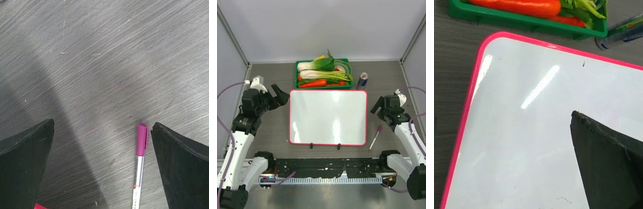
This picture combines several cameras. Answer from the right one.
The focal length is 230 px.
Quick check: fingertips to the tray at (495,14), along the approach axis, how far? 0.253 m
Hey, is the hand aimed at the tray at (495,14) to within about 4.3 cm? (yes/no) no
